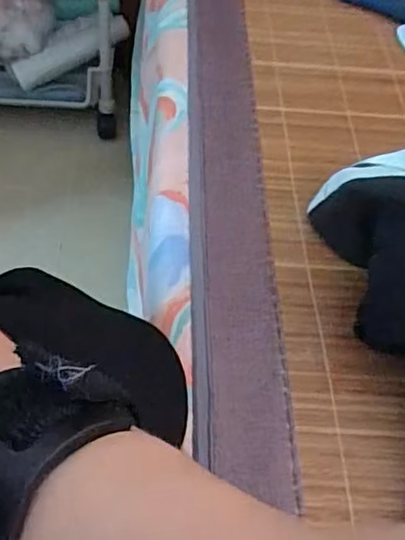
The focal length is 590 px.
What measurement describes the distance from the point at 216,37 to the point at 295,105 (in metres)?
0.105

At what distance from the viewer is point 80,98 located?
85.8 cm

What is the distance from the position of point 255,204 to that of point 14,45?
542 mm

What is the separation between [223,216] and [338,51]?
0.773 ft

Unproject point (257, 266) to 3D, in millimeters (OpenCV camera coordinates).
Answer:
(36, -3, 395)

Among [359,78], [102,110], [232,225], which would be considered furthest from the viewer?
[102,110]

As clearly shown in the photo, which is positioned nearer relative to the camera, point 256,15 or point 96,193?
point 256,15

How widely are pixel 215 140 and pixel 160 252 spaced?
11.2cm

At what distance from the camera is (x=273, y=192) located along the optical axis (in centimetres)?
44.1

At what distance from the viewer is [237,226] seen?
0.411 meters

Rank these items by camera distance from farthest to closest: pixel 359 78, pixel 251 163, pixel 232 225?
pixel 359 78, pixel 251 163, pixel 232 225

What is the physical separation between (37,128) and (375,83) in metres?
0.537

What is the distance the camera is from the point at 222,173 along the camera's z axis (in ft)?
1.441

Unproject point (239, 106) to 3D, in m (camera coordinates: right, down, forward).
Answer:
(0.030, -0.135, 0.481)

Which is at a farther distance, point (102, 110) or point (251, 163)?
point (102, 110)

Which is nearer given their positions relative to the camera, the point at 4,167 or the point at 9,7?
the point at 9,7

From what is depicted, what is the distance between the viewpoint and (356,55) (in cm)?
54.1

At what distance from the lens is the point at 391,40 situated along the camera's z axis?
0.561 meters

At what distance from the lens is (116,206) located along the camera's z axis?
89.9 centimetres

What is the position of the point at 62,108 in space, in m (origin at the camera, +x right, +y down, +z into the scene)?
(-0.212, -0.245, 0.863)

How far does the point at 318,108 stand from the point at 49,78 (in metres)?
0.486

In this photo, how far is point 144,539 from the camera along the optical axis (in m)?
0.110

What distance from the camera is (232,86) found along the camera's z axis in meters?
0.493
